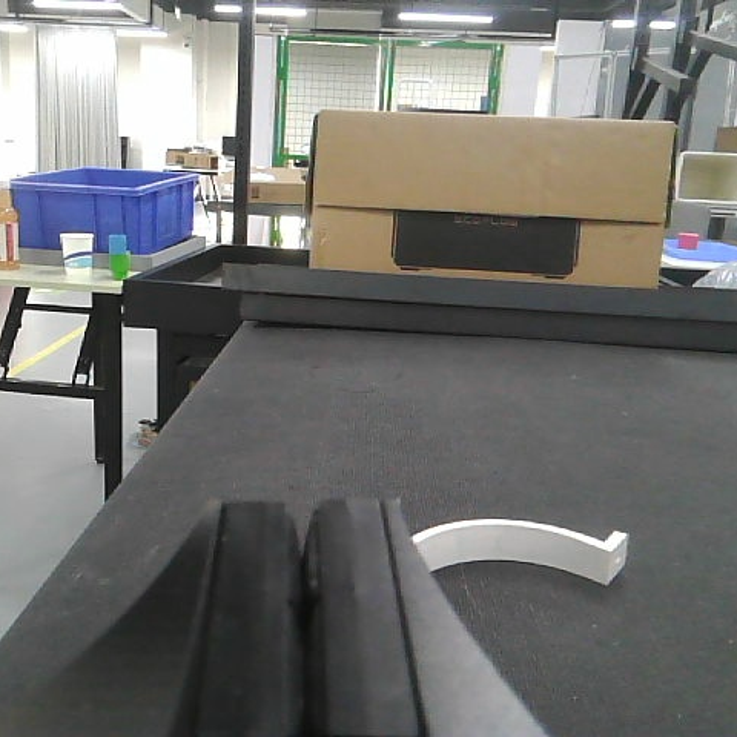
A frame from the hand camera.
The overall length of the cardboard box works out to 0.50 m.
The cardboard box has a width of 0.22 m.
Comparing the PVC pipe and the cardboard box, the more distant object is the cardboard box.
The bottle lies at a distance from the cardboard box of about 1.19 m.
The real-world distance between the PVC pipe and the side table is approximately 1.45 m.
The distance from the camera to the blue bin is 1.86 m.
